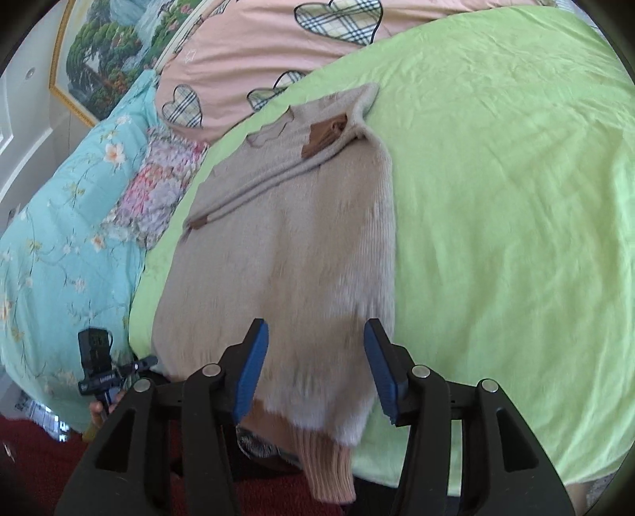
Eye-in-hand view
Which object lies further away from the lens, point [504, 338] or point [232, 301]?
point [232, 301]
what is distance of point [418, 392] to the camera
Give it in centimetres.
6.9cm
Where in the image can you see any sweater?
[285, 246]
